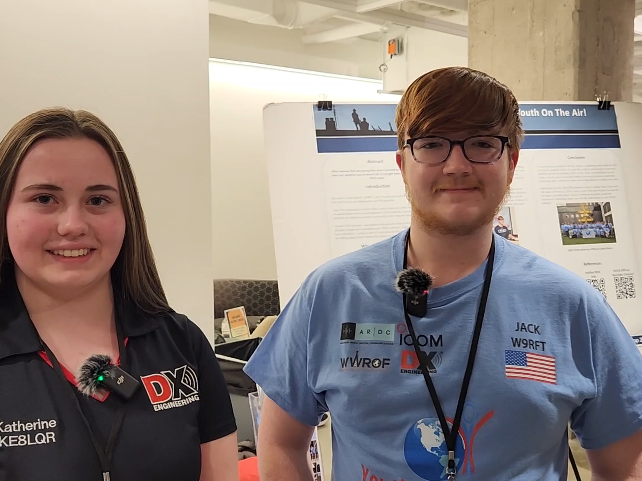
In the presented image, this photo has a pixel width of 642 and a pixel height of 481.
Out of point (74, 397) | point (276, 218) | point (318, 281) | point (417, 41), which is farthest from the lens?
point (417, 41)

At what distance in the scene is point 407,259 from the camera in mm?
1333

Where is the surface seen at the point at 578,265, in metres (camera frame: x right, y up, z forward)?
(0.89, -0.09, 2.37)

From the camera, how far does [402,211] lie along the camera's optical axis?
2224 millimetres

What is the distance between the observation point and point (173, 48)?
3.51m

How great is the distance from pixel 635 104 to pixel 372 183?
1108 millimetres

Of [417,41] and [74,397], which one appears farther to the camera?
[417,41]

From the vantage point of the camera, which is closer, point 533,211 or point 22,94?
point 533,211

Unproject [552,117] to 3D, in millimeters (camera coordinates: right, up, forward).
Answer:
(827, 441, 2439)

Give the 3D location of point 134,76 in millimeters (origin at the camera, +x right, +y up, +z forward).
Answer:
(-956, 842, 3368)

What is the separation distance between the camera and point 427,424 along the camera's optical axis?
1.20 m

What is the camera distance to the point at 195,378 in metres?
1.26

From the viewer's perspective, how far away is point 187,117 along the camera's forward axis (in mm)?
3583

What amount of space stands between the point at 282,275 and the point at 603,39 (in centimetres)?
221

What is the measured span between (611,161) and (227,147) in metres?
4.47

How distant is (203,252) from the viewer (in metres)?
3.66

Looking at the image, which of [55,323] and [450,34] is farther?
[450,34]

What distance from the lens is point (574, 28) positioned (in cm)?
314

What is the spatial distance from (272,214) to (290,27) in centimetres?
406

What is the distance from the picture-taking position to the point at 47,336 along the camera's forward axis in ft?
3.83

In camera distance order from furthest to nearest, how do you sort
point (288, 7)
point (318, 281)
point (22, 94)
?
point (288, 7), point (22, 94), point (318, 281)

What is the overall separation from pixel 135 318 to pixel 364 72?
6.15 m

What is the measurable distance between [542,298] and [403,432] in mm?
357
